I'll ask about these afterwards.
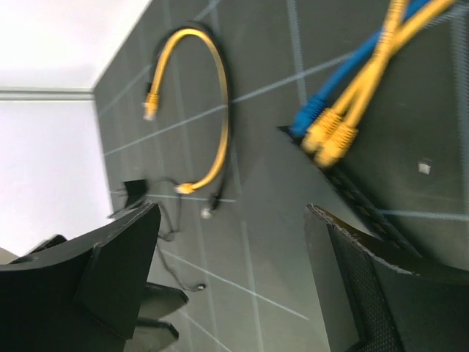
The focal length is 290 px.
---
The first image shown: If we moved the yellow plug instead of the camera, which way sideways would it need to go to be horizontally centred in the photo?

Left.

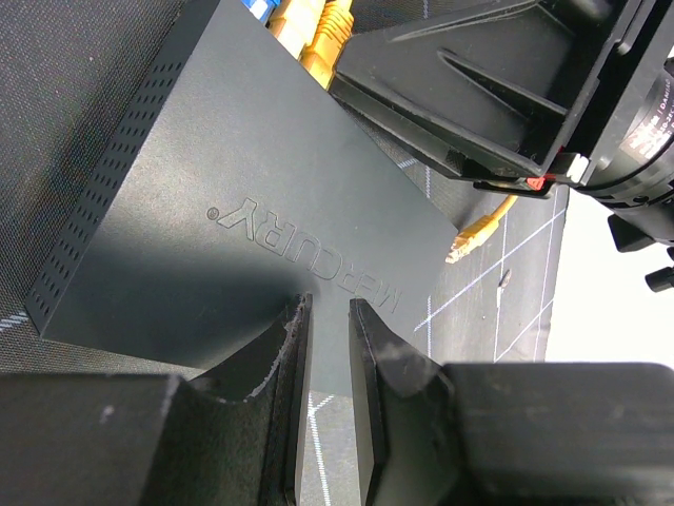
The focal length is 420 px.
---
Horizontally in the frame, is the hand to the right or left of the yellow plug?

Left.

